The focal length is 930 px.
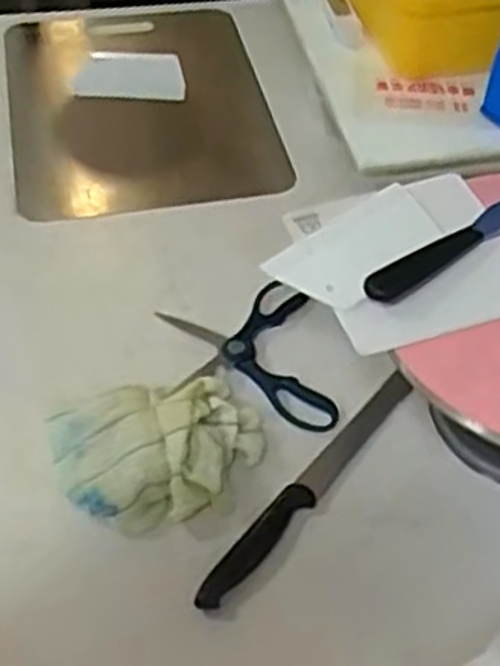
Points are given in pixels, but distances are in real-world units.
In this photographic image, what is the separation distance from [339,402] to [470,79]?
1.090 ft

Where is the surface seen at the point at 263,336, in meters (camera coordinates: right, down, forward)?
(0.013, 0.003, 0.849)

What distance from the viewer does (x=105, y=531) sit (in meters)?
0.707

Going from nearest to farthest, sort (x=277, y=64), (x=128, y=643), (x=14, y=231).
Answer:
(x=128, y=643), (x=14, y=231), (x=277, y=64)

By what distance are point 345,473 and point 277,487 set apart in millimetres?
55

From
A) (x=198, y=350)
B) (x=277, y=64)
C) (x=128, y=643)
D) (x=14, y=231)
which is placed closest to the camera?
(x=128, y=643)

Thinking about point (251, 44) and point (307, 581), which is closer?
point (307, 581)

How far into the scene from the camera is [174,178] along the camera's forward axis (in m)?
1.009

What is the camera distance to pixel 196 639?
0.668 m

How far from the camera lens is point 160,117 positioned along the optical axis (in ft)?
3.613

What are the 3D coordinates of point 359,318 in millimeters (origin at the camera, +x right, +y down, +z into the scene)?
(80, -11, 677)

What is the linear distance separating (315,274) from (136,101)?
0.496 meters

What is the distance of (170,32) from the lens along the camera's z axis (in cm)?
120.9

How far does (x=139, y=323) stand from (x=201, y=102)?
37.0 cm

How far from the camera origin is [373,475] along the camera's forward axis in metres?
0.745

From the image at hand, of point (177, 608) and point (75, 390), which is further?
point (75, 390)

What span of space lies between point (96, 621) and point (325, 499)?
0.618ft

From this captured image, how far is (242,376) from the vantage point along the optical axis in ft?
2.656

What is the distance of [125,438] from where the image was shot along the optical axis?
28.62 inches

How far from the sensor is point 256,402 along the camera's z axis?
0.798 metres

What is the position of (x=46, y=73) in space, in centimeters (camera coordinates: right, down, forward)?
(-27.0, -34.5, 124.6)

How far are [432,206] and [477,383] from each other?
163 millimetres

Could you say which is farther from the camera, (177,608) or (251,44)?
(251,44)
